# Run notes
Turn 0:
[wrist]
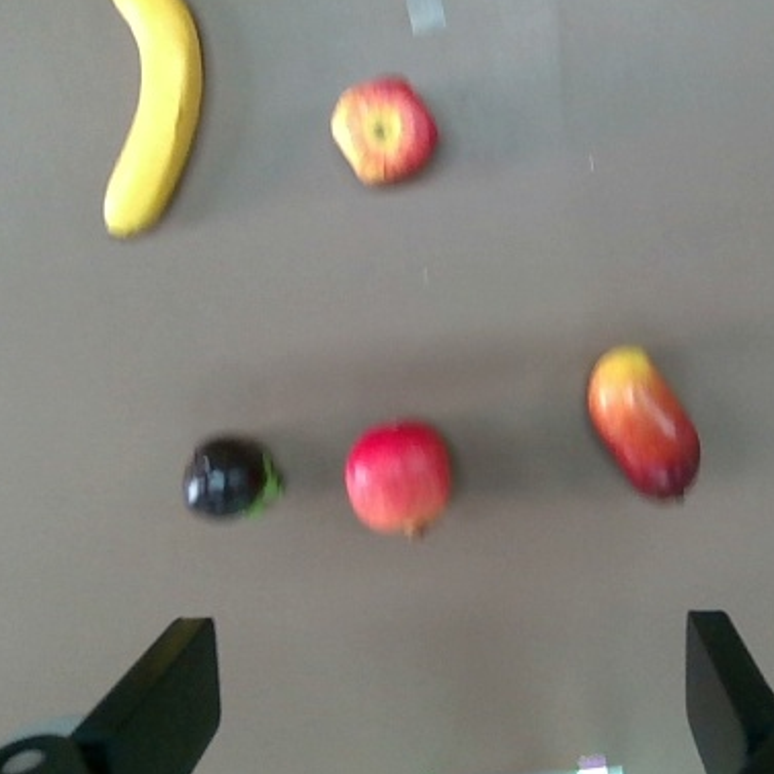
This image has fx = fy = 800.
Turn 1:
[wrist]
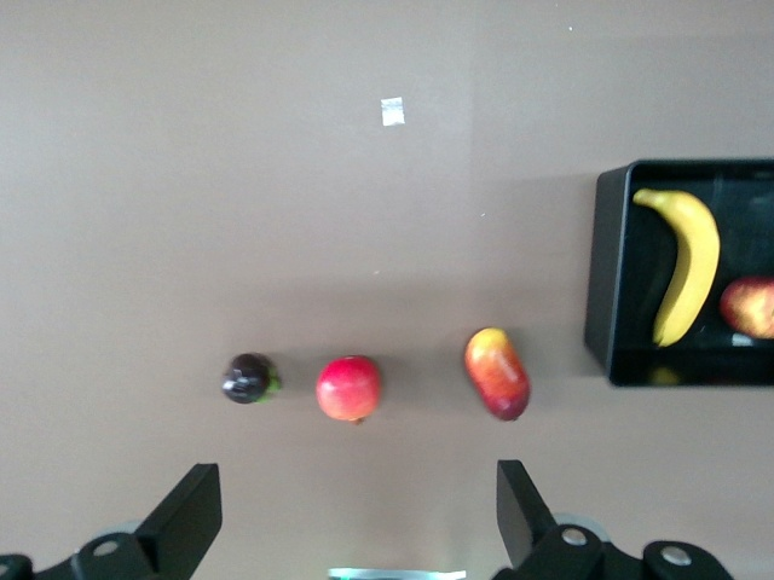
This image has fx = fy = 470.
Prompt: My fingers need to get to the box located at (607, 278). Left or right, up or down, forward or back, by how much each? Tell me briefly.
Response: Should be 24.9 cm right, 5.0 cm up and 35.7 cm forward.

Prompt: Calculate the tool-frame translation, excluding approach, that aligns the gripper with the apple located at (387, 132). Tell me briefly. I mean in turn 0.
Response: I'd say 7.0 cm left and 16.1 cm up.

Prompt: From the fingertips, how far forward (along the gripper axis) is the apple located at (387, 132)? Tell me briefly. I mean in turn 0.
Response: 37.8 cm more.

